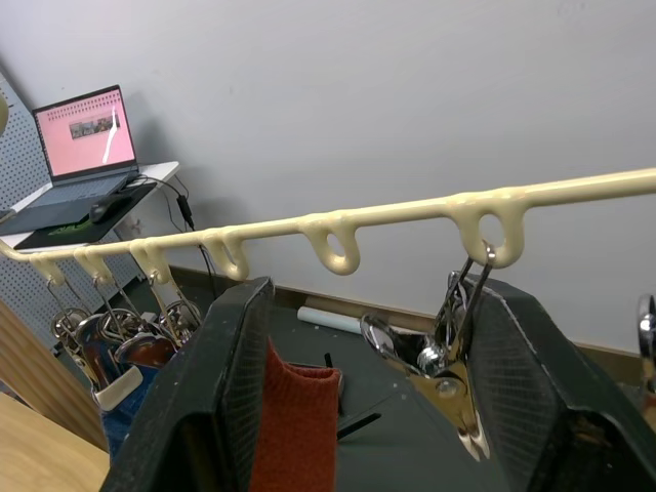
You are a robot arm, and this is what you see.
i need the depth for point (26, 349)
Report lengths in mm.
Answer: 434 millimeters.
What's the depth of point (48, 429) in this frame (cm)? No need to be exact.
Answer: Its depth is about 43 centimeters.
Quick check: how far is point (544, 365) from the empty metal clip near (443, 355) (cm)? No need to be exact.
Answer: About 4 centimeters apart.
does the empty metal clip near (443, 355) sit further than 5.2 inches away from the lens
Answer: No.
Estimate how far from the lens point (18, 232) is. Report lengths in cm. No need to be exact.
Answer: The depth is 100 centimeters.
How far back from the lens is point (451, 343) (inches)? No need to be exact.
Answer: About 4 inches from the camera.
